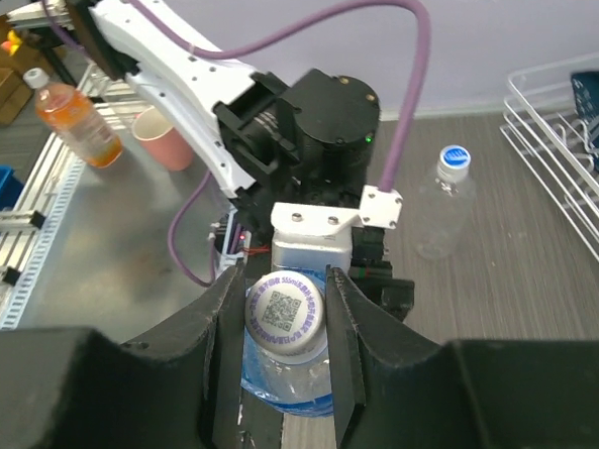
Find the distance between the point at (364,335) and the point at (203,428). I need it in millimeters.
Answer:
Approximately 36 mm.
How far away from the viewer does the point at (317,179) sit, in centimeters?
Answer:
The point at (317,179) sits about 29 cm away.
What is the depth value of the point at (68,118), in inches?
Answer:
About 27 in.
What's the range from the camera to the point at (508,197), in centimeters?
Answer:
Estimated at 62 cm.
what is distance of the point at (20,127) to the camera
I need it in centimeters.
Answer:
It's 227 cm away.
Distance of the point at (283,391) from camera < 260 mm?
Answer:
yep
